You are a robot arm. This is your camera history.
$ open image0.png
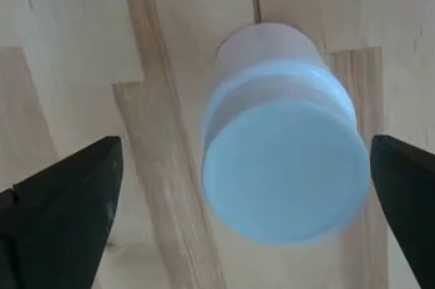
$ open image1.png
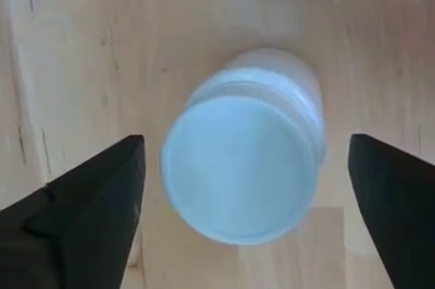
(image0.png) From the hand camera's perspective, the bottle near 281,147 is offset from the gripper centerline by 1.6 centimeters up.
